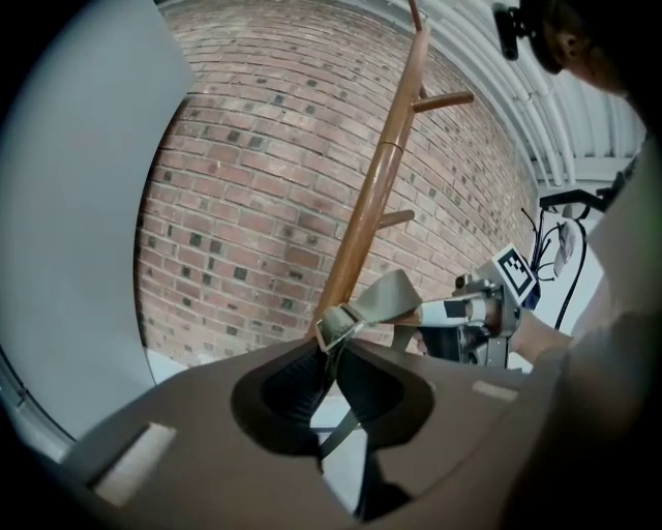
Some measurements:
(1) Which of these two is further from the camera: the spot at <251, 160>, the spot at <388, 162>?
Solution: the spot at <251, 160>
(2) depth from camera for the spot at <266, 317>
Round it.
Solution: ~0.52 meters
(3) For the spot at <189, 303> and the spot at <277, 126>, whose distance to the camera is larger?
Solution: the spot at <189, 303>
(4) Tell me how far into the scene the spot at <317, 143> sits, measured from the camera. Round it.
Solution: ~0.42 meters
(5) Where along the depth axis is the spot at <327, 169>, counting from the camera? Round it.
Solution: ~0.45 meters
